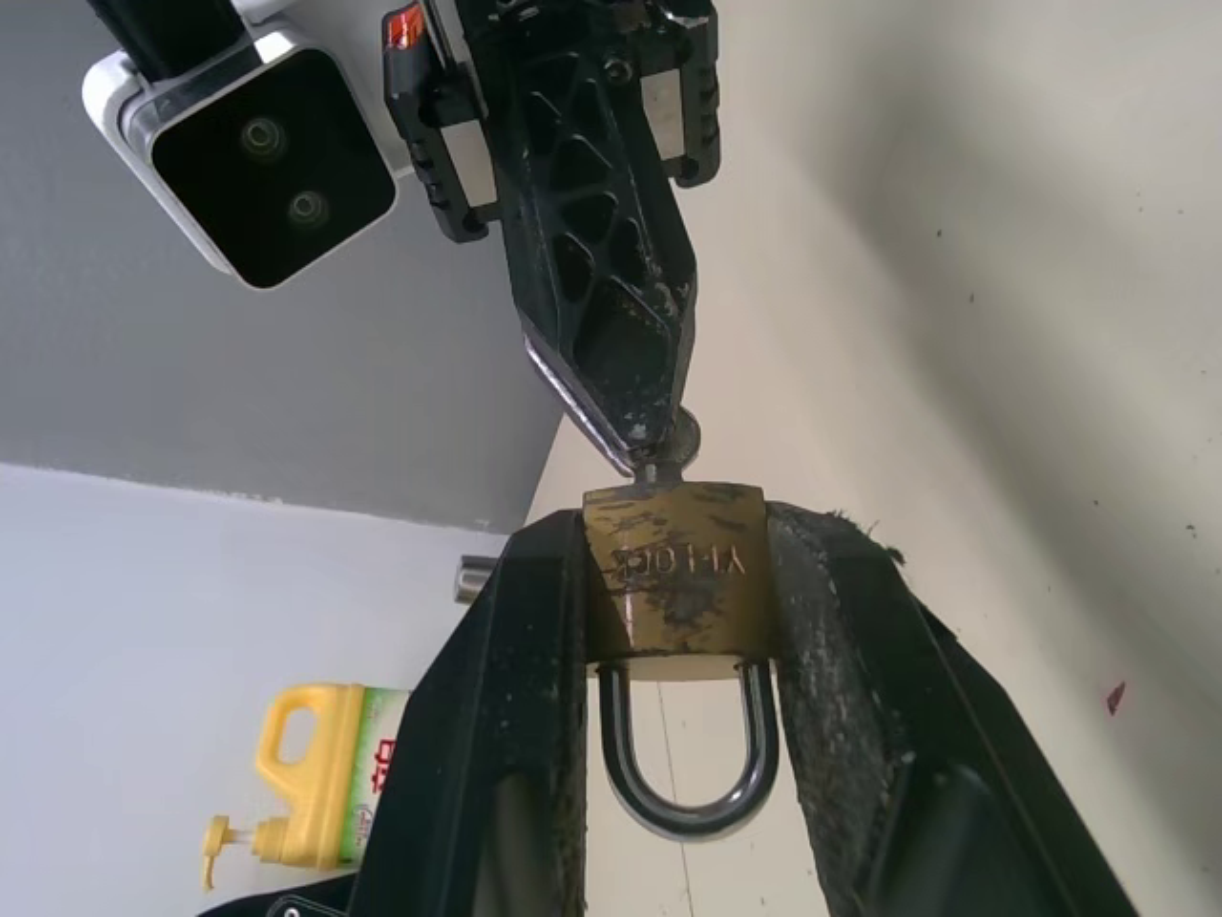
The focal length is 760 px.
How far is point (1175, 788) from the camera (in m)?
0.133
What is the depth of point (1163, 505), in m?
0.142
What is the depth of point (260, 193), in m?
0.149
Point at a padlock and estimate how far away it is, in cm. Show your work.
Pixel: (680, 583)
Edges: (677, 480), (687, 839)
Span in the image = √((687 - 677)² + (839 - 480)²) = 359 px
Physical span ≈ 4.3 cm
Distance = focal length · physical span / span in the image = 760 · 4.3 / 359 = 9.1 cm
